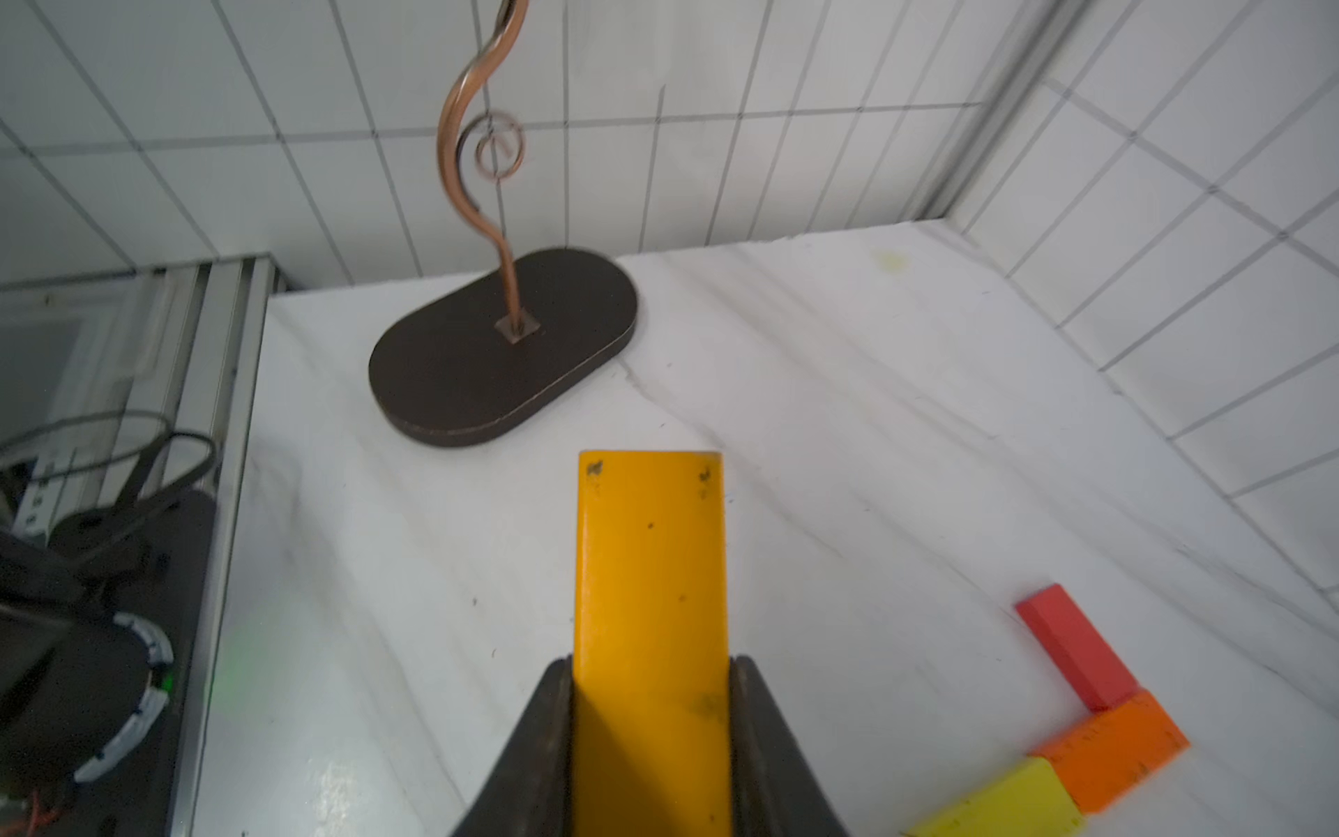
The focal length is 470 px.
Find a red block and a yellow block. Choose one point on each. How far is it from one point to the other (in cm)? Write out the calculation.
Red block: pixel (1104, 684), depth ≈ 27.0 cm
Yellow block: pixel (653, 640), depth ≈ 8.3 cm
Offset in the image plane ≈ 28.2 cm
Depth offset = 27.0 − 8.3 = 18.7 cm
Total distance = √(offset in the image plane² + depth offset²) = √(28.2² + 18.7²) = 33.8 cm
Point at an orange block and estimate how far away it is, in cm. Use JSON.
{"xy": [1104, 757], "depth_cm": 24.9}
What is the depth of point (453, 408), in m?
0.309
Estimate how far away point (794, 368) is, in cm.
39.4
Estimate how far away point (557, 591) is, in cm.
27.3
